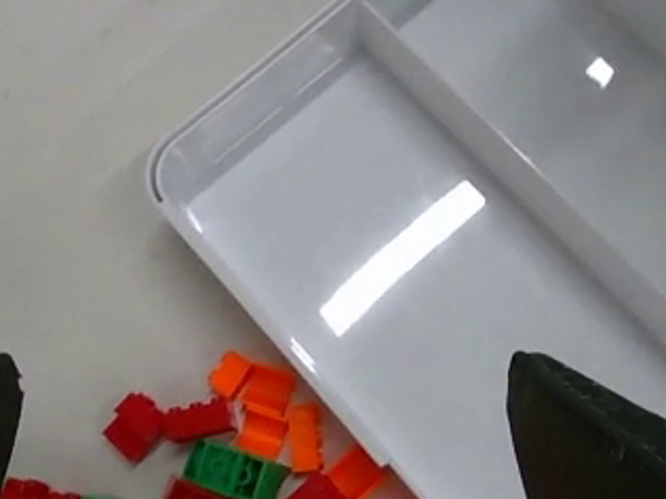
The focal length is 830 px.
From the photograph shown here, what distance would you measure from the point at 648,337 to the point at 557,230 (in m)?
0.05

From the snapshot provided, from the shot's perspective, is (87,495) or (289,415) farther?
(289,415)

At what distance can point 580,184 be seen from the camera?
1.028 ft

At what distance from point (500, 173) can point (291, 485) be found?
137 millimetres

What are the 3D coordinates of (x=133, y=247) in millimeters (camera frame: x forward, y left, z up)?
(323, 79, 1)

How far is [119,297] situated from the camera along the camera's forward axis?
0.32 m

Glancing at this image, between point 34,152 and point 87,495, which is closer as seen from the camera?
point 87,495

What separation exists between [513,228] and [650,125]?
0.07 metres

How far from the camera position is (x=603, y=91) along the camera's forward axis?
1.062ft

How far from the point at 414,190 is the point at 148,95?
11.8 cm

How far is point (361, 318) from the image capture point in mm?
305

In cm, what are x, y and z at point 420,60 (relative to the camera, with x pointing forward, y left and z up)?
(29.9, -3.1, 6.7)

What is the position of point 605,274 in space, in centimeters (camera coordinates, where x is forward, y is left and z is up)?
(29.6, -9.6, -0.9)

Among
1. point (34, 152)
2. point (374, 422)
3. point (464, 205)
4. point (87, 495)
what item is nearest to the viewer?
point (87, 495)

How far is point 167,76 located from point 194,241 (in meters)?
0.10

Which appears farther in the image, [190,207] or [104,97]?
[104,97]

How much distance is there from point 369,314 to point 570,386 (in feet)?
0.60

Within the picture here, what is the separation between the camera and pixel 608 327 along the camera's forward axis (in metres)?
0.30

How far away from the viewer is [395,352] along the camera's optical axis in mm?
301

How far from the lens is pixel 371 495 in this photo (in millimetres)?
290

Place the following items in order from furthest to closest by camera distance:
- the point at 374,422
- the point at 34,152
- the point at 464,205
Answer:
the point at 34,152, the point at 464,205, the point at 374,422

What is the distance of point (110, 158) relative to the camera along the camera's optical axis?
0.34m

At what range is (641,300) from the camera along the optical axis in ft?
0.94
